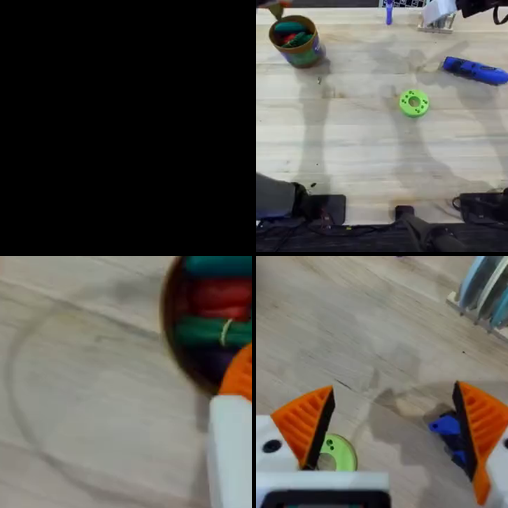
Input: Work out how far the point at x=207, y=377 is from the camera's viewpoint. Round it. Tell me briefly.
Output: Roughly 34cm.
Input: What depth would a depth sensor at the camera report for the point at x=110, y=332? Round it. Tell me briefly.
Output: Close to 41cm.
Input: Who's farther from the camera here, the bucket near x=181, y=330 or the point at x=140, y=362? Tell me briefly.
Output: I think the point at x=140, y=362.
Input: What distance is there between the point at x=78, y=268 and the bucket near x=181, y=330? Round it. Tell me briefly.
Output: It comes to 13cm.
Input: Roughly how far is the point at x=161, y=433 from the point at x=186, y=481 in the actual scene? Round it. Tell me briefly.
Output: Estimated: 5cm.
Input: how far between the point at x=110, y=332 and the point at x=207, y=377
Round it. Tell me briefly.
Output: Best guess: 12cm.
Input: I need the actual distance from the point at x=27, y=323 to the point at x=140, y=362, not the on-screen one. Round it. Tell me briefly.
Output: 12cm or so.
Input: Depth reading at the point at x=78, y=268? Round it. Tell me briefly.
Output: I'd estimate 42cm.
